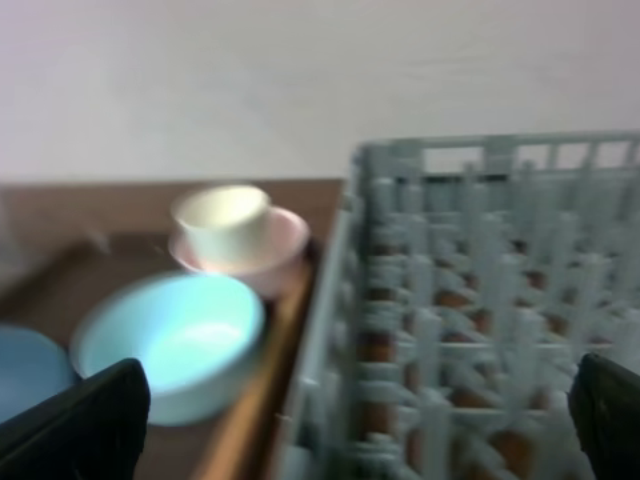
The light-blue bowl near (170, 339) sits 28.9 cm from the gripper's fingertips.
